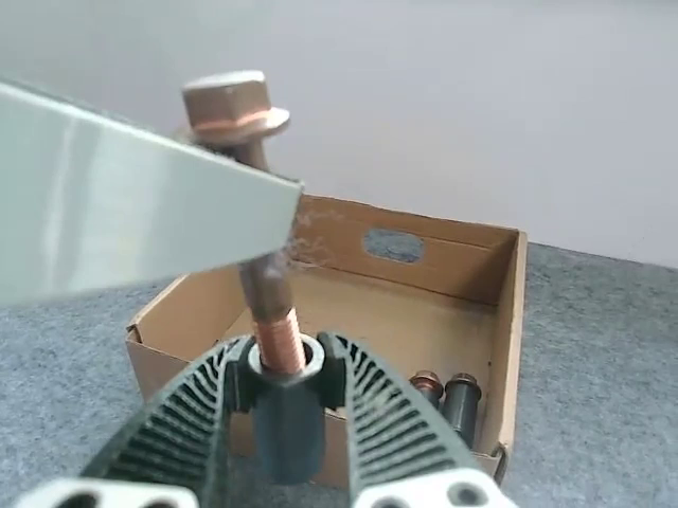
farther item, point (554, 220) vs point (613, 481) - point (554, 220)
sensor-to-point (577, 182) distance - 41.7 cm
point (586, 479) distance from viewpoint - 25.1 cm
